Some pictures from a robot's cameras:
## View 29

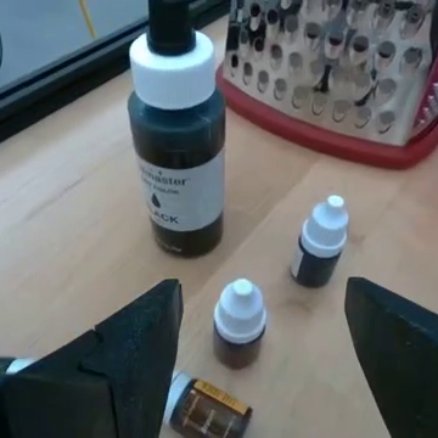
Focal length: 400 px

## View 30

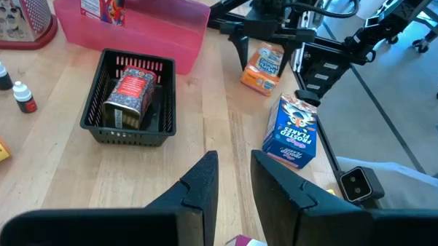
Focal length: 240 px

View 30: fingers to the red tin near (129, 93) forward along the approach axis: 19.5 cm.
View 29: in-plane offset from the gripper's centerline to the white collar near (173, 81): 2.6 cm left / 5.5 cm up.
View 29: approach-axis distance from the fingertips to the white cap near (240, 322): 1.2 cm.
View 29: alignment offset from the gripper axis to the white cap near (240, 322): 0.5 cm left / 1.8 cm down.
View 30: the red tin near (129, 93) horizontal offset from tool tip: 11.5 cm left.
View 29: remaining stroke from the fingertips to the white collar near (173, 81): 3.0 cm.
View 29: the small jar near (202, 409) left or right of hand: Left.
